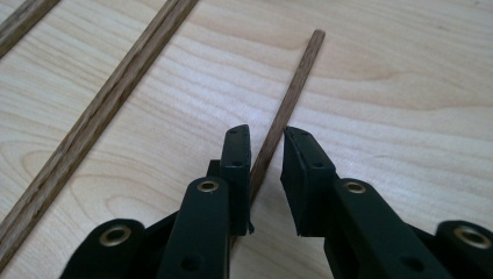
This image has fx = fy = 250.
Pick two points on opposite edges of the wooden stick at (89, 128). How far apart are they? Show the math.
True size ≈ 1.3 cm
Edge pixels: (78, 120), (98, 135)
Apparent size = √((98 - 78)² + (135 - 120)²) = 25 px
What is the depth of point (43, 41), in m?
0.15
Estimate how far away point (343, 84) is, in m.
0.14
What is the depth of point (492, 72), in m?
0.14
